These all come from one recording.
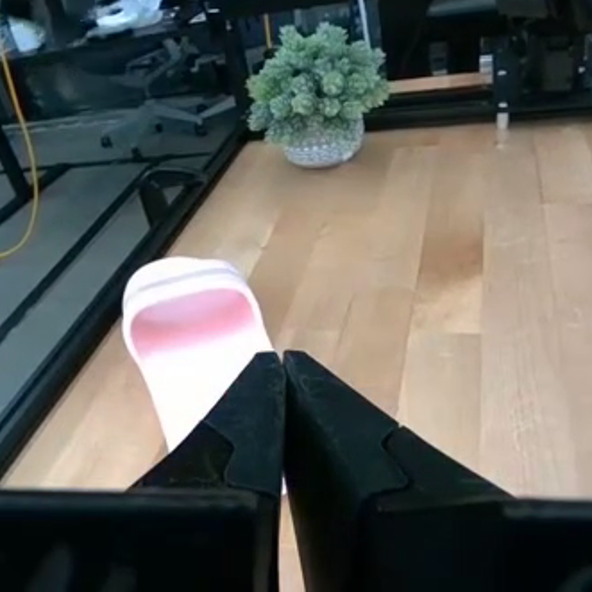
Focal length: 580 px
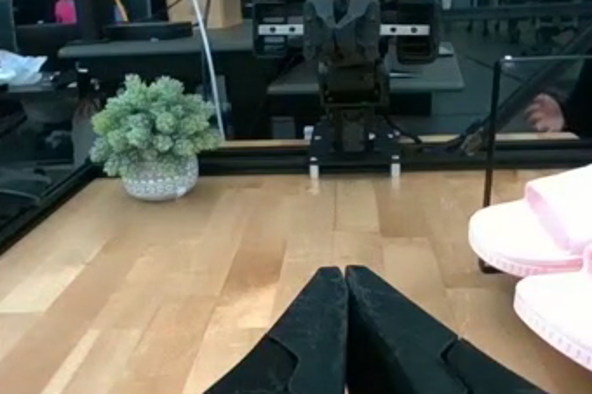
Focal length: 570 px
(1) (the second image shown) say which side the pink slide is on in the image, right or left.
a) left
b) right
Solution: b
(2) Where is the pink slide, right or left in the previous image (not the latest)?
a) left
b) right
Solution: a
